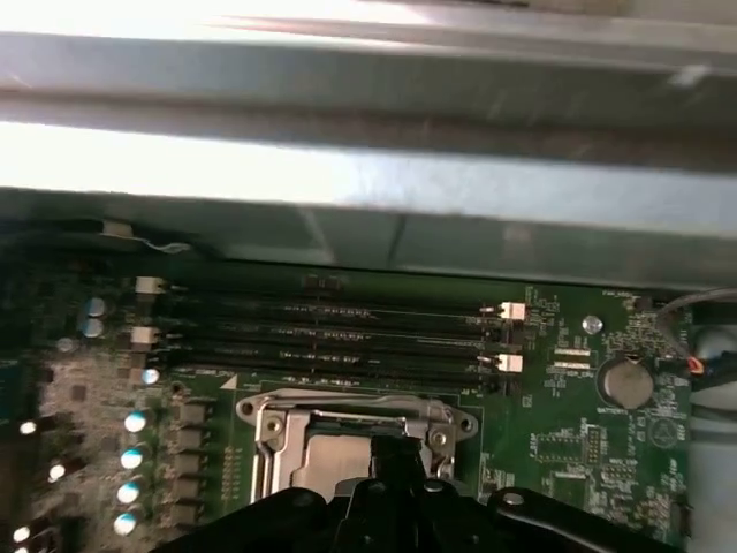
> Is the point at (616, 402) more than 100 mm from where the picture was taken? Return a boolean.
true
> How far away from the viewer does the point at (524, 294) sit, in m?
I'd say 0.198 m.
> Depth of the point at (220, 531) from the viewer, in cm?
9.0 cm or so.
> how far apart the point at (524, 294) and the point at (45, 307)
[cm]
Approximately 21.0 cm.
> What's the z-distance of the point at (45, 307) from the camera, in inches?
The depth is 7.9 in.
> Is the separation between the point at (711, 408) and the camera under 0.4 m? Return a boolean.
true
